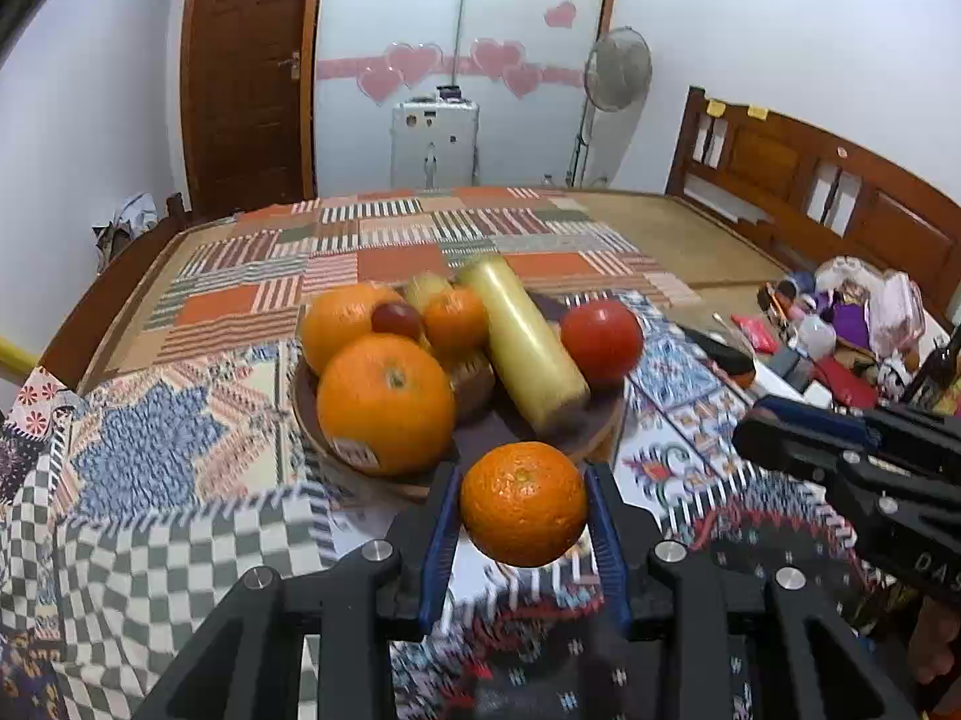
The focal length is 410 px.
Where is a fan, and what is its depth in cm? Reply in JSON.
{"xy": [619, 69], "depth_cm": 137.6}
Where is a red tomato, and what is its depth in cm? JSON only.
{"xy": [600, 333], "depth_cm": 21.3}
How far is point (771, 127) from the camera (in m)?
1.038
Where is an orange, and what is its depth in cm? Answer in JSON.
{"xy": [523, 501], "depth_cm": 10.0}
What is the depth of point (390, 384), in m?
0.159
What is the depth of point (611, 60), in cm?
134.2
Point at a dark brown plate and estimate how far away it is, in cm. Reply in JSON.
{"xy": [500, 426], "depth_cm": 21.9}
